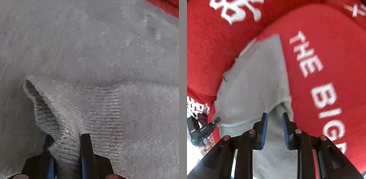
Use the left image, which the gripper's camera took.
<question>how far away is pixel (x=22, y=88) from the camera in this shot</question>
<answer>Pixel (x=22, y=88) sits about 0.137 meters away.</answer>
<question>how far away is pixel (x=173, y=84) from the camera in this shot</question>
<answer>Pixel (x=173, y=84) sits about 0.199 meters away.</answer>
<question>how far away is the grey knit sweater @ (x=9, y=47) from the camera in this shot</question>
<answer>The grey knit sweater @ (x=9, y=47) sits about 0.144 meters away.</answer>
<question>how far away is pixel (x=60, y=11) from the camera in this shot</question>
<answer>Pixel (x=60, y=11) sits about 0.177 meters away.</answer>
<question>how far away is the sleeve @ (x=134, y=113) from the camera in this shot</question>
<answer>The sleeve @ (x=134, y=113) sits about 0.162 meters away.</answer>
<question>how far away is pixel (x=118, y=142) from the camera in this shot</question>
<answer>Pixel (x=118, y=142) sits about 0.147 meters away.</answer>
